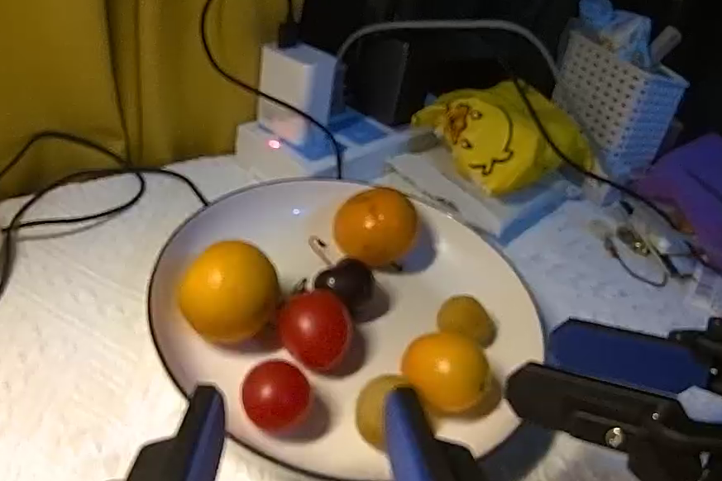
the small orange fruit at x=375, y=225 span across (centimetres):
4
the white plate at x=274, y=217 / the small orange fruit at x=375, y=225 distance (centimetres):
6
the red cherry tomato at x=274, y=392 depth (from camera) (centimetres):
18
